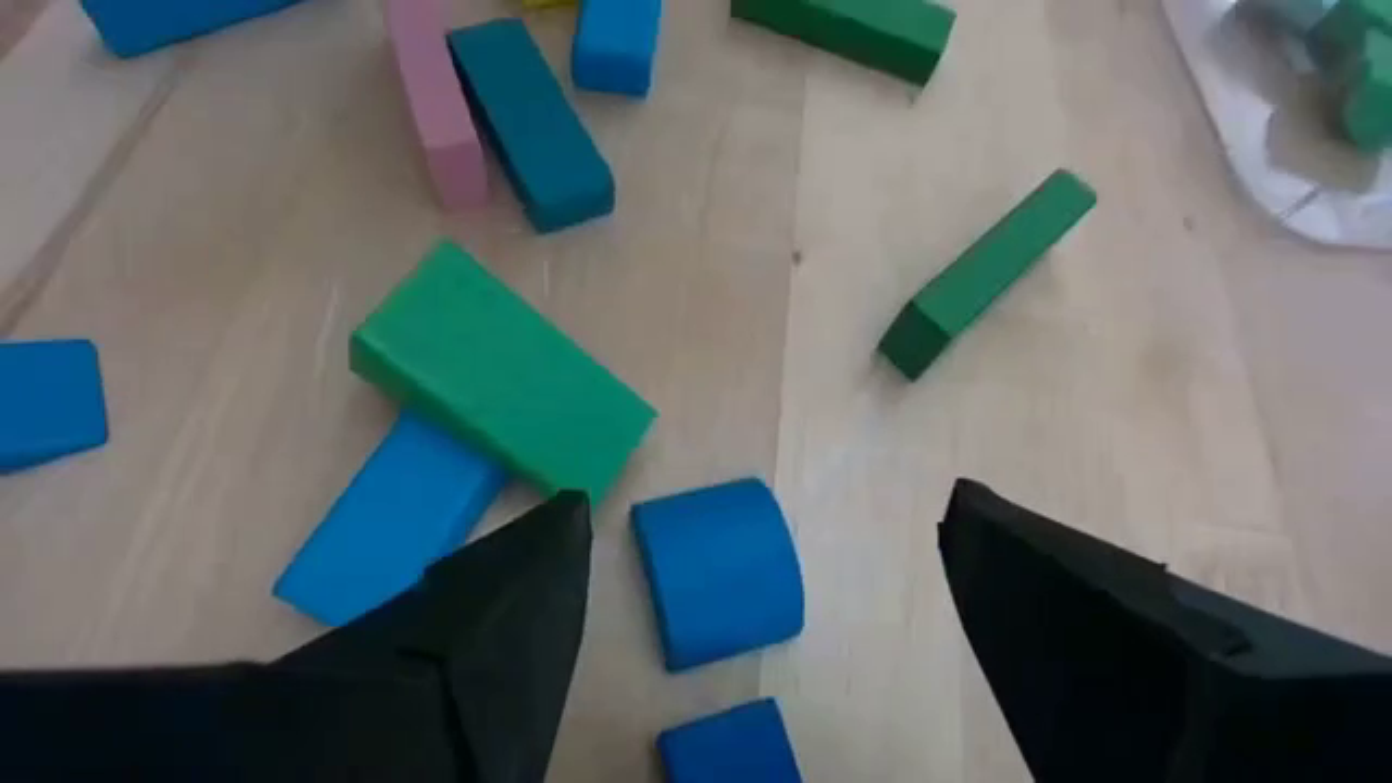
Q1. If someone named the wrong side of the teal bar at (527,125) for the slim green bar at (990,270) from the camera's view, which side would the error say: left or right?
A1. Left

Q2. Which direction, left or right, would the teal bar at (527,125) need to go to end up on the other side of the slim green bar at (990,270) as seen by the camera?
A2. Right

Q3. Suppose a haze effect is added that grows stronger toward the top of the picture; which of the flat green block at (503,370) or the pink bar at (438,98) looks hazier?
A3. The pink bar

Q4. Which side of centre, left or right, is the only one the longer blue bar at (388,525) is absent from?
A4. Right

